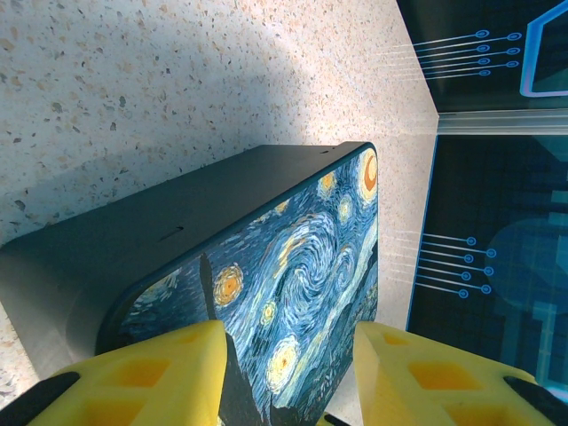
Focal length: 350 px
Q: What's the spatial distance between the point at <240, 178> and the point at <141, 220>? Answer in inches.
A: The distance is about 2.0 in.
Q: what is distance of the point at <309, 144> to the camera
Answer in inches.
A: About 11.2 in.
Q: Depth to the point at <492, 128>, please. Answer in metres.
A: Looks like 0.712 m.
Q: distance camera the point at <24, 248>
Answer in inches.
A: Somewhere near 4.5 in.
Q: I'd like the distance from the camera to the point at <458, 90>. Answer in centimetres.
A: Roughly 65.1 cm.
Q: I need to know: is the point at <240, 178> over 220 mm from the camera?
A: no
